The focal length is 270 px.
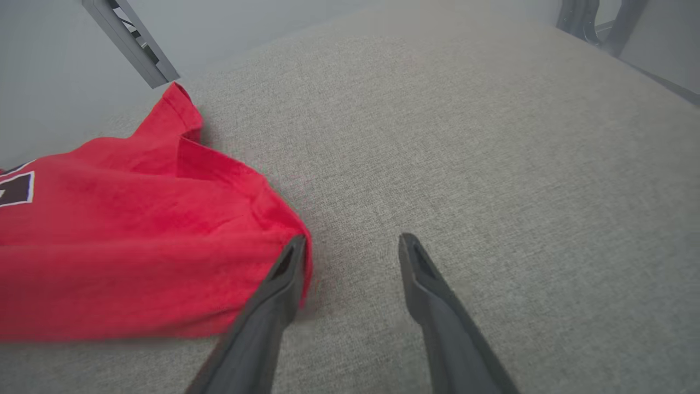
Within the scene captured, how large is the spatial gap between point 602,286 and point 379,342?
0.319 feet

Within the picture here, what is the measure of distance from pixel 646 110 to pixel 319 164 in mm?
207

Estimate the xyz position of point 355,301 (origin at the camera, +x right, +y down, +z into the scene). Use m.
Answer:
(0.002, 0.040, 0.129)

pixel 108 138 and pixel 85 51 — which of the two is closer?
pixel 108 138

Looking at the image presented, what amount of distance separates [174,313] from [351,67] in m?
0.229

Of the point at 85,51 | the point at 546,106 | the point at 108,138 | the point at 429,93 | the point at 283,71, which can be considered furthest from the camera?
the point at 85,51

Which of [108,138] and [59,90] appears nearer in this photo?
[108,138]

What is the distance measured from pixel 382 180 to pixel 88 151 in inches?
9.28

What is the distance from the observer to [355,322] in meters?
0.124

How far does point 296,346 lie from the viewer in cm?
12.4

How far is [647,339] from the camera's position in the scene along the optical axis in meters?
0.097

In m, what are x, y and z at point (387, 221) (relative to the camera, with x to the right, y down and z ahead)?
(0.020, 0.002, 0.146)

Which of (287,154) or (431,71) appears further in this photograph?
(431,71)

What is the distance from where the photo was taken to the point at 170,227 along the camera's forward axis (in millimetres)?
158

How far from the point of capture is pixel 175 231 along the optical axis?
0.511 ft

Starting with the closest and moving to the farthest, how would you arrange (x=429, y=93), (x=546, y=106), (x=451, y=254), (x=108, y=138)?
(x=451, y=254) < (x=546, y=106) < (x=429, y=93) < (x=108, y=138)

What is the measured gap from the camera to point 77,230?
157 millimetres

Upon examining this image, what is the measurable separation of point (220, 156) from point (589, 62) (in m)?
0.274

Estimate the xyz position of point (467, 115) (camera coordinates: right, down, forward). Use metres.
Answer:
(0.077, -0.067, 0.178)

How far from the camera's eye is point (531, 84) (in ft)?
0.608

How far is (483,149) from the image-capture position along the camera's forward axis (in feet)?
0.527

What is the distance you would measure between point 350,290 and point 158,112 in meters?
0.235

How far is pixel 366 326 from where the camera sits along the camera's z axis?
0.401ft
